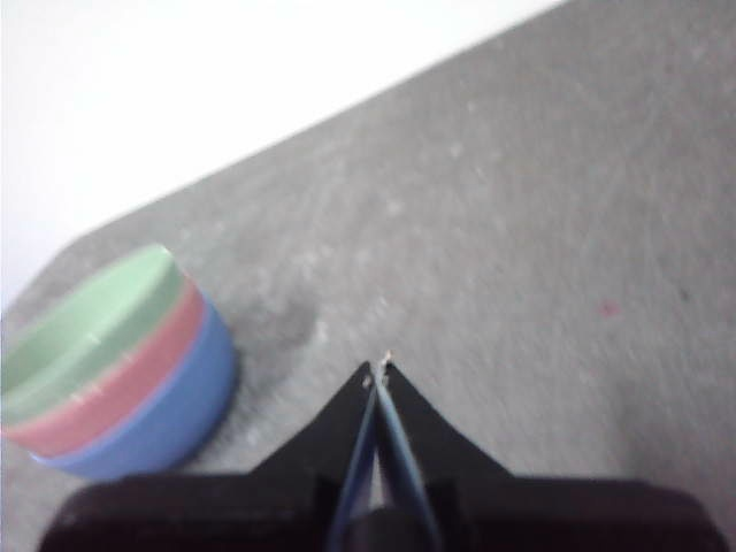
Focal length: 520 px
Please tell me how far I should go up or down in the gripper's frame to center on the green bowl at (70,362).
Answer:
Down by 7.4 centimeters
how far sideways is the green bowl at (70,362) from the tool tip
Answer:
Left by 16.5 centimeters
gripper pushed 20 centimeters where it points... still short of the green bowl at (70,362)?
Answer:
No
